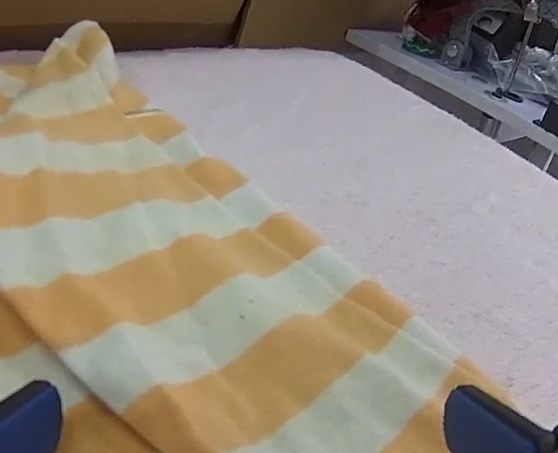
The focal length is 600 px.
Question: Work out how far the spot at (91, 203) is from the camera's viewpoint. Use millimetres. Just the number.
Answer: 222

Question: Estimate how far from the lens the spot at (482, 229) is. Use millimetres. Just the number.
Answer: 333

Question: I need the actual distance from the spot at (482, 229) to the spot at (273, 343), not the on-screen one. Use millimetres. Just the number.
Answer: 188

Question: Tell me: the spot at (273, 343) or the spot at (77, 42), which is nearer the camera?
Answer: spot at (273, 343)

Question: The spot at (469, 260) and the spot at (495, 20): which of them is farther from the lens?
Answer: spot at (495, 20)

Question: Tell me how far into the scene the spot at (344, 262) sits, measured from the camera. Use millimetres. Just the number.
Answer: 245

